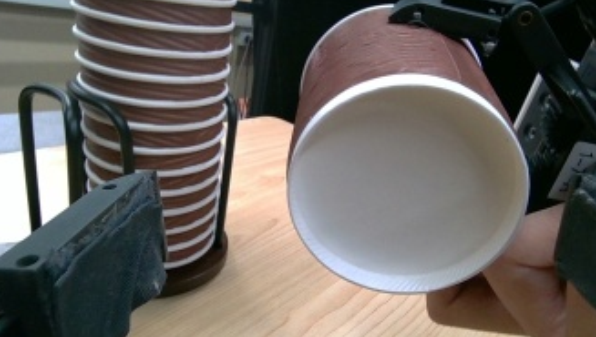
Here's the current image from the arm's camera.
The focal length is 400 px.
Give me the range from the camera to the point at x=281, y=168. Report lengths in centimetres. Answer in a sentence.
It's about 50.5 centimeters away.
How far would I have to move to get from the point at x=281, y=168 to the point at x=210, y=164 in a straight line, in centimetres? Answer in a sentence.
The distance is about 24.7 centimeters.
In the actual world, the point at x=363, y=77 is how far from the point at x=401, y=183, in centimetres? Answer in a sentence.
That's roughly 3.1 centimeters.
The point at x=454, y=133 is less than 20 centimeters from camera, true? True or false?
true
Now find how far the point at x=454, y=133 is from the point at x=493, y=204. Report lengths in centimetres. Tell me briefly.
Around 2.5 centimeters.
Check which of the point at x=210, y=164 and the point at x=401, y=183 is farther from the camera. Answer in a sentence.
That's the point at x=210, y=164.
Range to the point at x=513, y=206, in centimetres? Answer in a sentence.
It's about 10.6 centimeters away.
